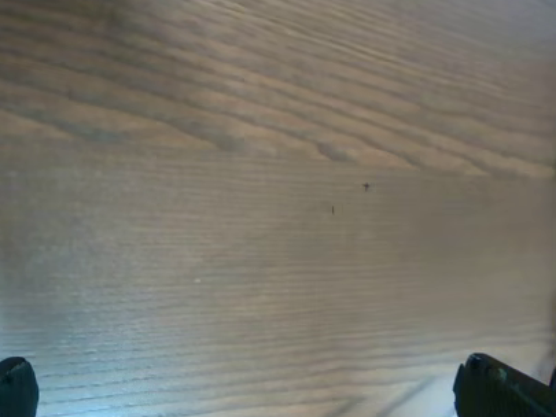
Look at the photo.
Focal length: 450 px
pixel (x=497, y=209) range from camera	44.5 centimeters.
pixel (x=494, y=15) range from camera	45.3 centimeters.
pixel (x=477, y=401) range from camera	9.0 centimeters.
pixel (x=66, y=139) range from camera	23.7 centimeters.
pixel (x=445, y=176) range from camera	40.5 centimeters.
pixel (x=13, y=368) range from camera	8.3 centimeters.
